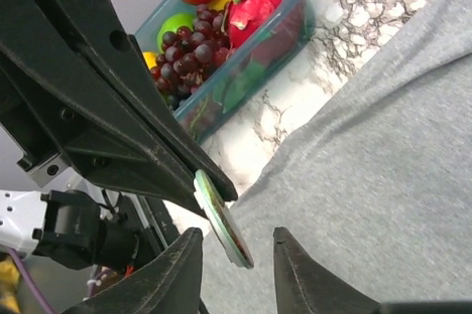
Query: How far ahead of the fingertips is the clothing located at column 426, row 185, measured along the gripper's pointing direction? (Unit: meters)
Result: 0.148 metres.
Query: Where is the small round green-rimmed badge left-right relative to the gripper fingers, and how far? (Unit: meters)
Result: Left 0.010 metres.
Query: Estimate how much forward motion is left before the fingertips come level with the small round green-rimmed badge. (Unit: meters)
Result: 0.010 metres.
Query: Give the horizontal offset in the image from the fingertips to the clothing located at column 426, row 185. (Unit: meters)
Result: Right 0.164 metres.
